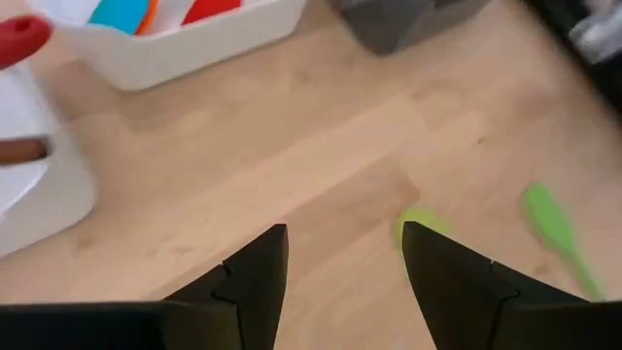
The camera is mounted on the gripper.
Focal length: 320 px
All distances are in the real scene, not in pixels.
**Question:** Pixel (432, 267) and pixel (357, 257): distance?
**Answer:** 16.9 centimetres.

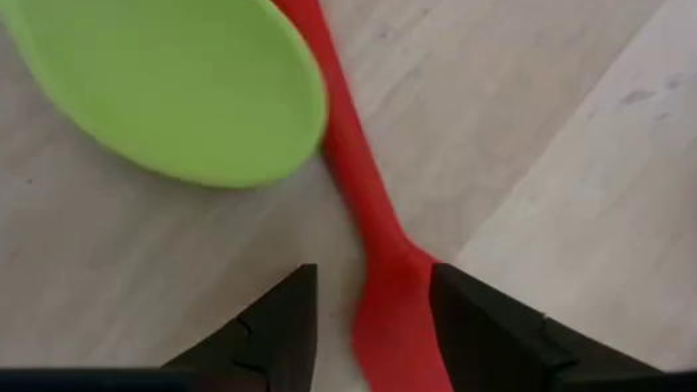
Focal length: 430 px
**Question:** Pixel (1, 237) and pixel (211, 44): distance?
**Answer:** 6.4 centimetres.

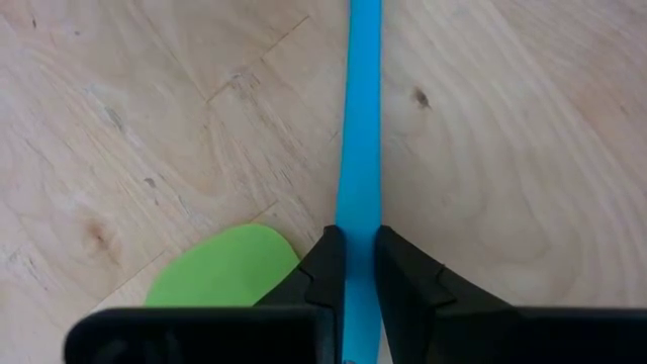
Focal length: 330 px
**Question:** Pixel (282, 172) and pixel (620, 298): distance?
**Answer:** 9.4 centimetres.

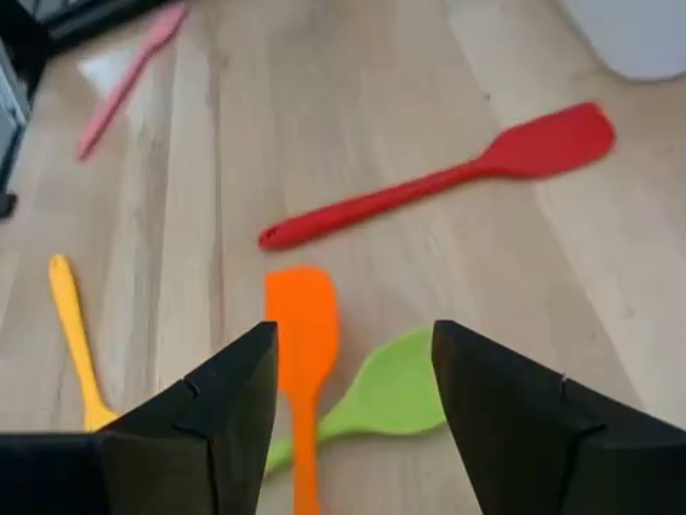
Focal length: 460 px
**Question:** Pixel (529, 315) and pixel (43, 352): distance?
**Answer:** 30.4 centimetres.

